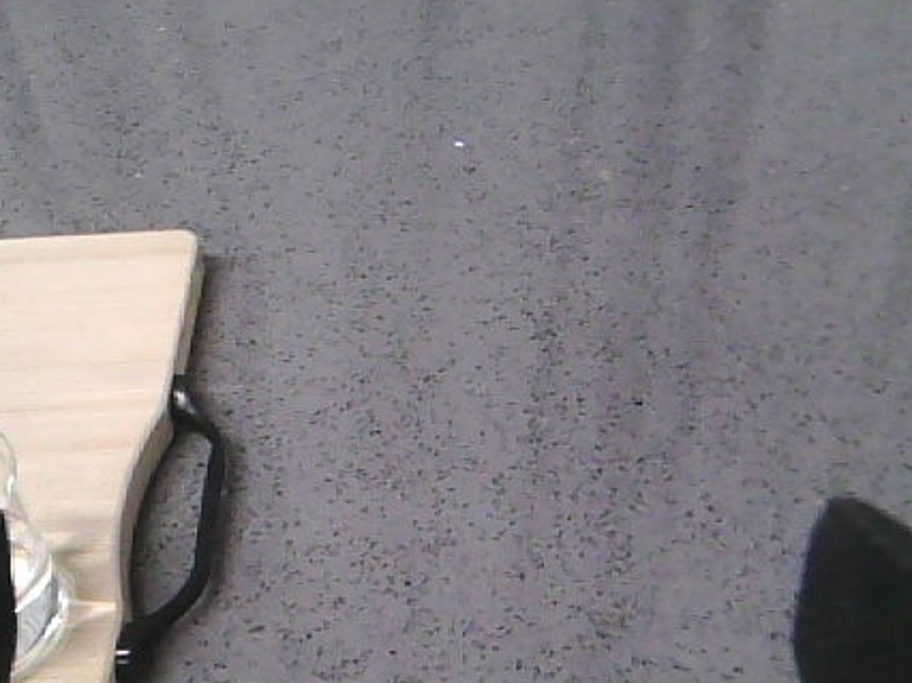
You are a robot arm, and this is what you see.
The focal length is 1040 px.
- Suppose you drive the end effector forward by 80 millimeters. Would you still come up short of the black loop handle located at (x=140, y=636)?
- Yep.
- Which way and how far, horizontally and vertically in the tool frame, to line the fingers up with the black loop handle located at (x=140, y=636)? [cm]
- 7.9 centimeters left, then 12.4 centimeters down.
